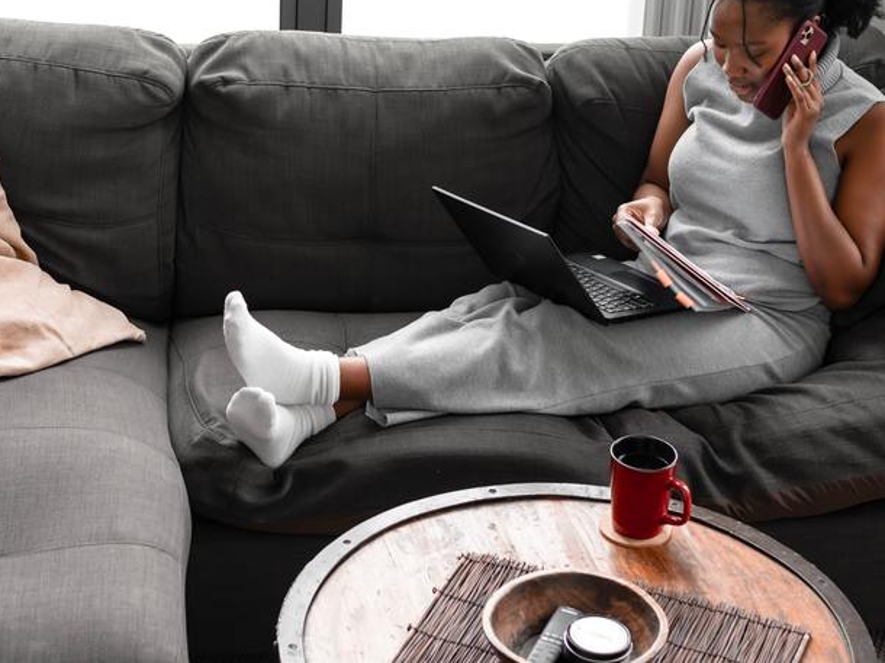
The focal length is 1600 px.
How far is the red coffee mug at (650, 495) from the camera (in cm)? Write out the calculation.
Edges: (650, 435), (650, 541)
True span ~ 11.8 cm
Span in the image = 541 - 435 = 106 px
Depth = focal length * true span / span in the image = 1600 * 11.8 / 106 = 178.1 cm
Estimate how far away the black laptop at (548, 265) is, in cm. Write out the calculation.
Edges: (441, 206), (679, 303)
True span ~ 38.9 cm
Span in the image = sqrt((679 - 441)**2 + (303 - 206)**2) = 257 px
Depth = focal length * true span / span in the image = 1600 * 38.9 / 257 = 242.2 cm
